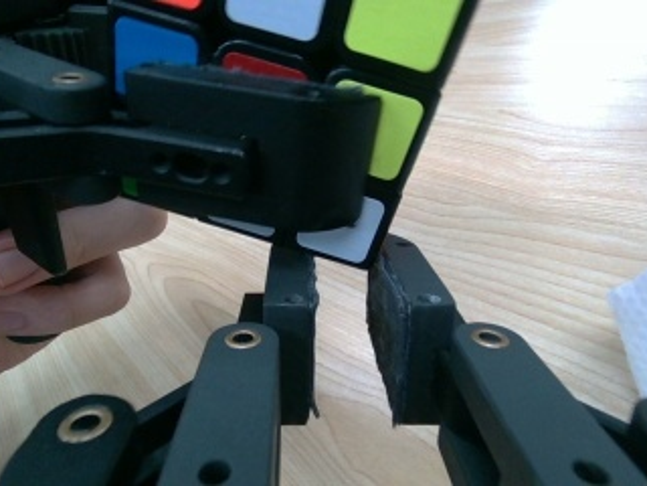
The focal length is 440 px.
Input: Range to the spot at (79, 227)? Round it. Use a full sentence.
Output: The depth of the spot at (79, 227) is 4 inches.
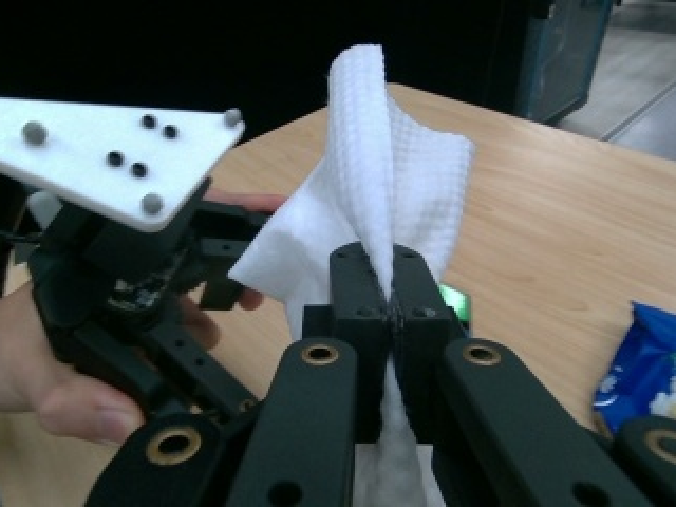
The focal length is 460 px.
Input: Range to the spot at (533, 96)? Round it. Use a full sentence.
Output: The depth of the spot at (533, 96) is 61 inches.
